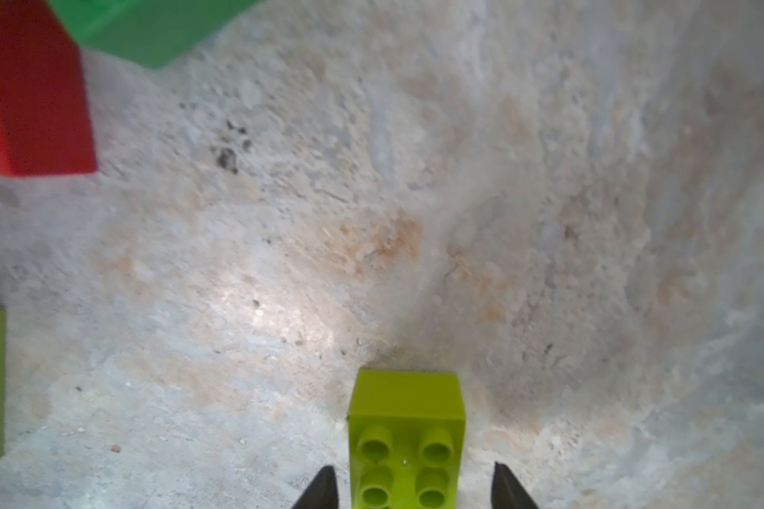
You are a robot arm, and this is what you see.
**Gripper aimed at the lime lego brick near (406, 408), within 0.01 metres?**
No

